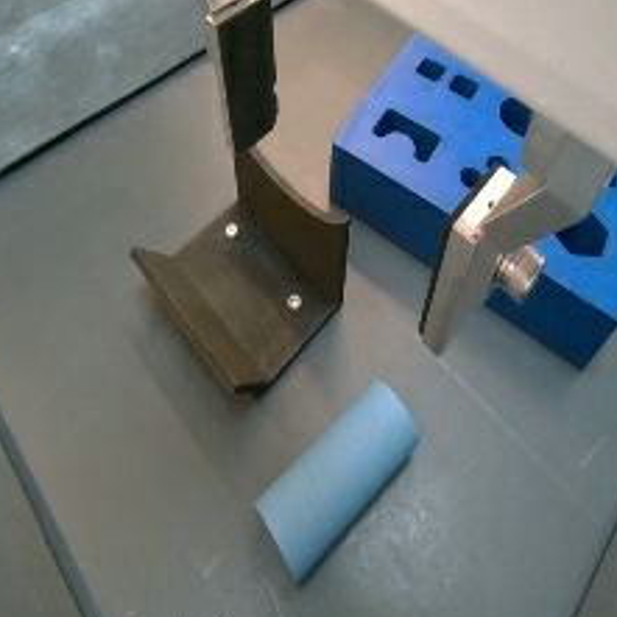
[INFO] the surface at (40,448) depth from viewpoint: 0.29 metres
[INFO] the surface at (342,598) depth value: 0.25 metres
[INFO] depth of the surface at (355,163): 0.35 metres
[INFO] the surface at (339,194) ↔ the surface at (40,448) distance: 0.27 metres
